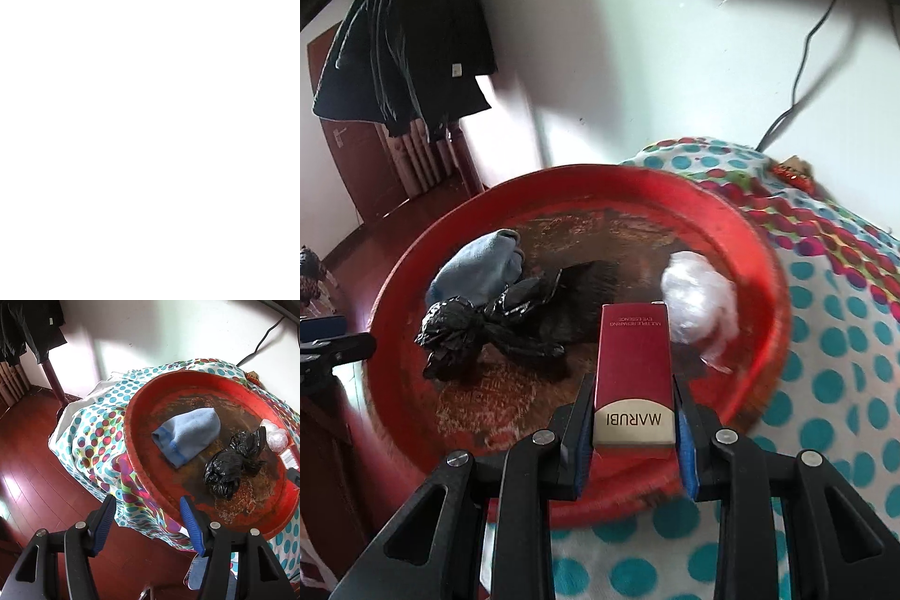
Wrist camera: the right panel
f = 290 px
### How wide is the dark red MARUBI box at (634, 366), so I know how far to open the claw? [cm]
2.7 cm.

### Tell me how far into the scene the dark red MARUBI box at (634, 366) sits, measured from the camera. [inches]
4.2 in.

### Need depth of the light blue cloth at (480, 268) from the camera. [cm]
20.0 cm.

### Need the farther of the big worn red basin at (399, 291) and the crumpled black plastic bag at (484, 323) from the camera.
The big worn red basin.

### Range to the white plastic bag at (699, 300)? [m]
0.160 m.

